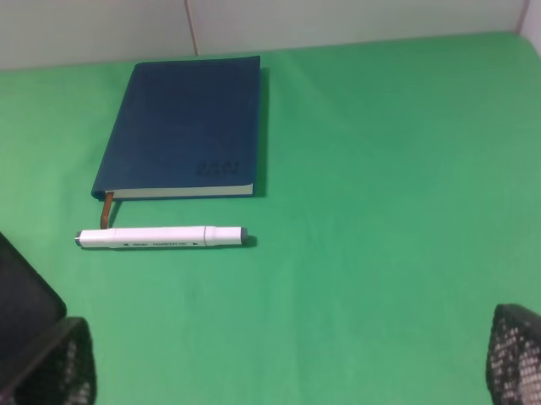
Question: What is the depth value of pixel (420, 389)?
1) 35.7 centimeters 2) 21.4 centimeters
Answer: 1) 35.7 centimeters

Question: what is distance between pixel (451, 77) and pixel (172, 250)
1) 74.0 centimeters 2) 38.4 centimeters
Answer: 2) 38.4 centimeters

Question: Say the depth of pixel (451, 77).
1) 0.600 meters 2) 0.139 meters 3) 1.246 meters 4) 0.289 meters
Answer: 1) 0.600 meters

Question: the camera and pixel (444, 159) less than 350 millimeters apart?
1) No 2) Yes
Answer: 1) No

